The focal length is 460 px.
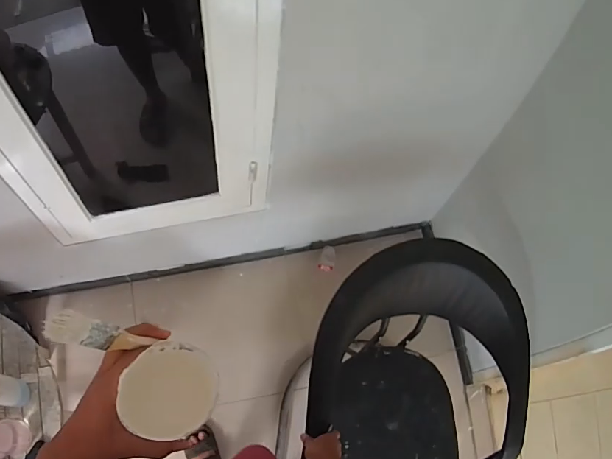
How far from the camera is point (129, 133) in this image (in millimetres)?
1782

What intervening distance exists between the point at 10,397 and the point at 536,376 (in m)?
1.431

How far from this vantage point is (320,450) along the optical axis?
75.6 centimetres

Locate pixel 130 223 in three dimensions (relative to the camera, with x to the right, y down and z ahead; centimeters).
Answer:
(-48.3, -1.8, 118.8)

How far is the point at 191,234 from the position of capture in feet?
4.453

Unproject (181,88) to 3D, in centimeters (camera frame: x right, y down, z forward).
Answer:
(-53.3, -63.7, 190.8)

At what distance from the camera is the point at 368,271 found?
986mm

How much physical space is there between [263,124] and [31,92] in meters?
0.857

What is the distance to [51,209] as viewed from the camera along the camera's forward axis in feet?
3.274

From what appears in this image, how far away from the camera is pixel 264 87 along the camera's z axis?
838mm

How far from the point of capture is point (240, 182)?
113.2 cm

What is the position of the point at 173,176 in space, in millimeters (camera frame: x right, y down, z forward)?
(-539, -222, 1793)

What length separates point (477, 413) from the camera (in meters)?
1.562

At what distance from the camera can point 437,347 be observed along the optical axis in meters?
1.666

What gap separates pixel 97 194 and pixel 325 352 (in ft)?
4.208
